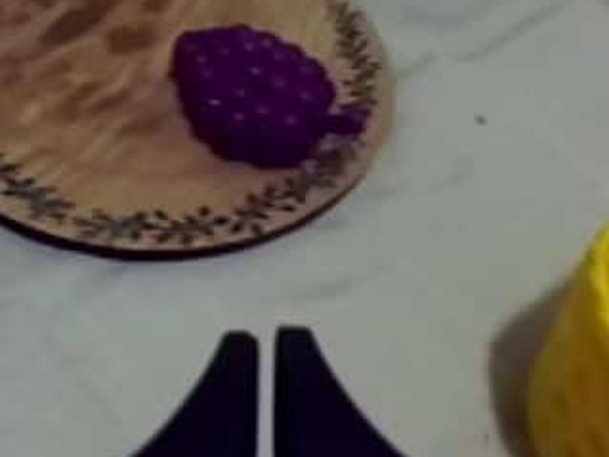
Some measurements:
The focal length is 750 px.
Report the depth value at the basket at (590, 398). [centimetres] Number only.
27.9

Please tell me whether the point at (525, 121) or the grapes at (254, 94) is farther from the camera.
point at (525, 121)

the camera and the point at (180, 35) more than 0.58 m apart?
No

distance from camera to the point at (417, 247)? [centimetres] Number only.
39.5

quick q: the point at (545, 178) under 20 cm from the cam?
No

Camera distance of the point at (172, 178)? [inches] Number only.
14.8

